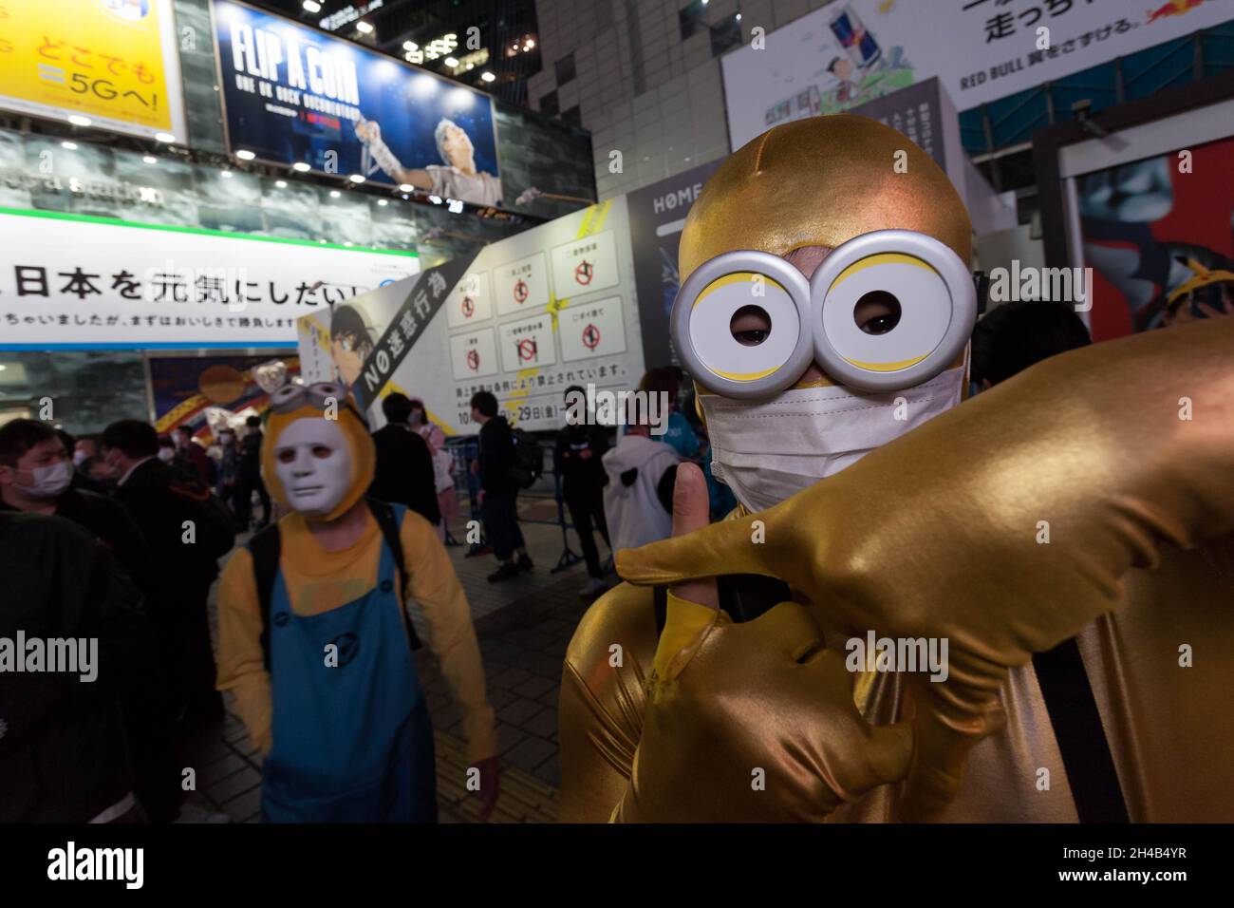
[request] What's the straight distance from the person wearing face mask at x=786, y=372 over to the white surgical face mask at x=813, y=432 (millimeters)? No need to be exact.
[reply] 43 mm
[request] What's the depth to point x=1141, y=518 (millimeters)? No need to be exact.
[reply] 327 mm
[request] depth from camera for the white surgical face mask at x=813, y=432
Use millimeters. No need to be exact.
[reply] 453 mm
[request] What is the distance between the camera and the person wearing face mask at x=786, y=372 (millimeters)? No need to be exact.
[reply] 442 mm
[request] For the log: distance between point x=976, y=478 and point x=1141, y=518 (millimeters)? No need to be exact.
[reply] 74 mm
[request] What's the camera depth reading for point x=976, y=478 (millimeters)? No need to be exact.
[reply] 332 mm
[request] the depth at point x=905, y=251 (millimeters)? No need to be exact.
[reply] 426 mm
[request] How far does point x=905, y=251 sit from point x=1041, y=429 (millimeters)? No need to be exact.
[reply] 147 mm
